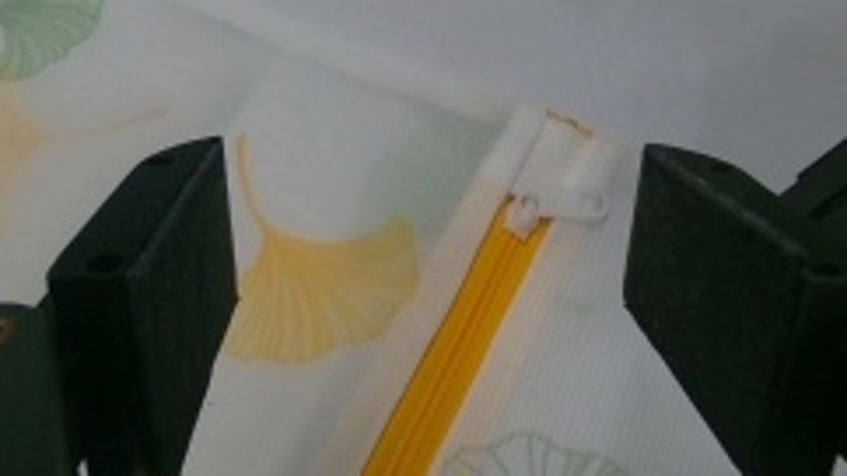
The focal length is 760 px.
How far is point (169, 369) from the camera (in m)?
0.08
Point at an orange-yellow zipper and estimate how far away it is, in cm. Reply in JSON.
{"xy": [435, 404], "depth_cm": 15.4}
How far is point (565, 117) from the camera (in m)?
0.19
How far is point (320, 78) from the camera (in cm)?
20.0
